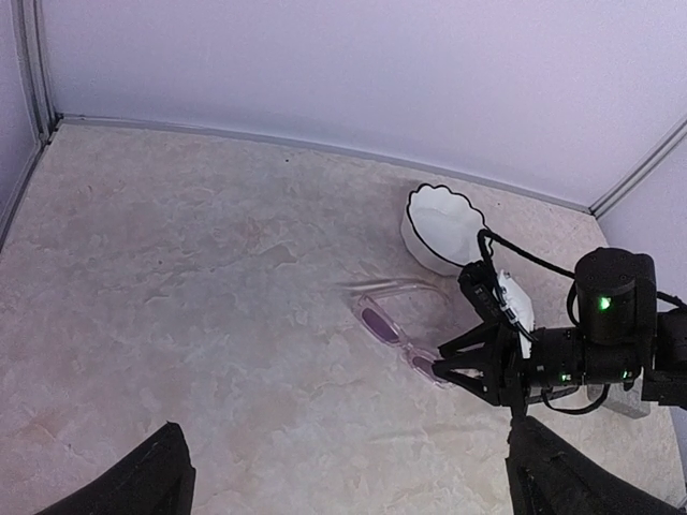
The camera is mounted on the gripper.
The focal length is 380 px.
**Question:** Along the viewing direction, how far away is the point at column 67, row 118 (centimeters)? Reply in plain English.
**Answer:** The distance from the camera to the point at column 67, row 118 is 43.4 centimeters.

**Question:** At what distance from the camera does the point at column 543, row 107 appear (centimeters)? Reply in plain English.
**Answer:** Measured from the camera, the point at column 543, row 107 is 56.1 centimeters away.

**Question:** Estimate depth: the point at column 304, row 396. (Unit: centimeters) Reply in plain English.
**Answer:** The camera is separated from the point at column 304, row 396 by 35.5 centimeters.

